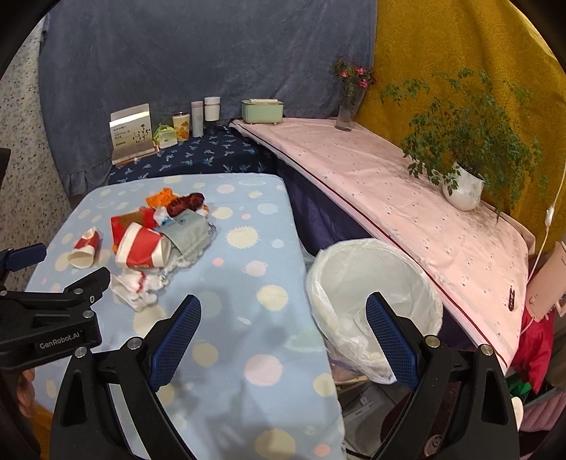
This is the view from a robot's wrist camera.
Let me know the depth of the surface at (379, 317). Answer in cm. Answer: 9.3cm.
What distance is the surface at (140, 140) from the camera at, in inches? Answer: 31.9in.
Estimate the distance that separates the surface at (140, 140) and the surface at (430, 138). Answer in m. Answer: 1.199m.
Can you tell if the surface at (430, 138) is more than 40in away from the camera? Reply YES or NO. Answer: NO.
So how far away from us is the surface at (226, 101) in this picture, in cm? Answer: 94.6cm.
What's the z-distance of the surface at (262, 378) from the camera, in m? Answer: 0.235m.
